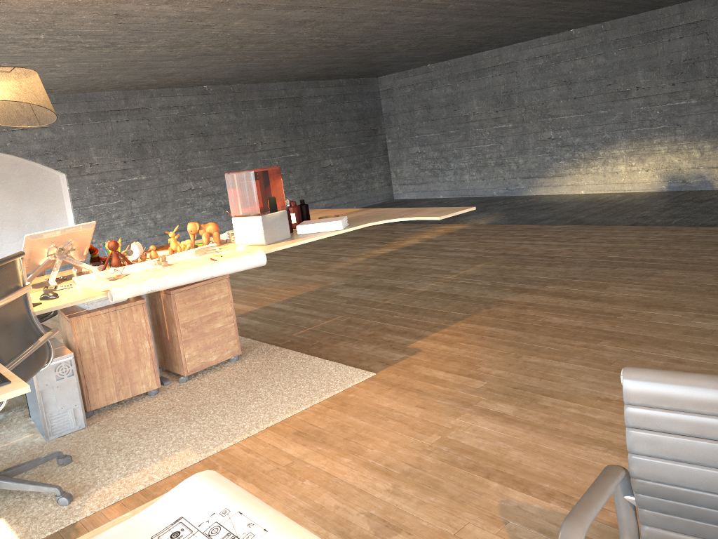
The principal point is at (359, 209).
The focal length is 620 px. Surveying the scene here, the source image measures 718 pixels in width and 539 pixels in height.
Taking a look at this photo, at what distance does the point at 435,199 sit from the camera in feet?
39.9

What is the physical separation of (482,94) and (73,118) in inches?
266

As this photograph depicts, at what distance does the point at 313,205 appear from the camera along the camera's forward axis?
11.8m

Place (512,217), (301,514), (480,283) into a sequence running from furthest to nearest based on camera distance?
1. (512,217)
2. (480,283)
3. (301,514)

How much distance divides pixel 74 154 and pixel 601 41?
26.2 ft

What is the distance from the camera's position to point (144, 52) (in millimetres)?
6589

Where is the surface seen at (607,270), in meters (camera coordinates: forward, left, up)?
(4.88, -1.96, -0.48)

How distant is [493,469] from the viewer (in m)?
2.32

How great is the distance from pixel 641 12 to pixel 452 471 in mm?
8348

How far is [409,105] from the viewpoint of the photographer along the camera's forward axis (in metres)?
12.5

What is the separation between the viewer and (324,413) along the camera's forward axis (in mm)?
3013

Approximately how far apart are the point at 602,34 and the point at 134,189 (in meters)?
7.51

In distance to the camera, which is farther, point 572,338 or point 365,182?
point 365,182

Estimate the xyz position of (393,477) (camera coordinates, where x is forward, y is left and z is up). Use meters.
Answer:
(2.36, -0.13, -1.02)

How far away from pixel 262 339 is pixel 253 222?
3.37 feet

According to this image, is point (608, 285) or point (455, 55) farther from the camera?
point (455, 55)

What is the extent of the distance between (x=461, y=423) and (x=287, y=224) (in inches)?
66.6

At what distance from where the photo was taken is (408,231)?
8219 mm

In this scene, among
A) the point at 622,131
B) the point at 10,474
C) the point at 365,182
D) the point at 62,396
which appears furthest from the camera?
the point at 365,182

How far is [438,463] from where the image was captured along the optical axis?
7.92ft

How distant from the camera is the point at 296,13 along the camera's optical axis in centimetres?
574

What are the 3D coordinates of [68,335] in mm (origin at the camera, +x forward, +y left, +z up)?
(3389, 1592, -688)

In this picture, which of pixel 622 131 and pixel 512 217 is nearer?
pixel 512 217
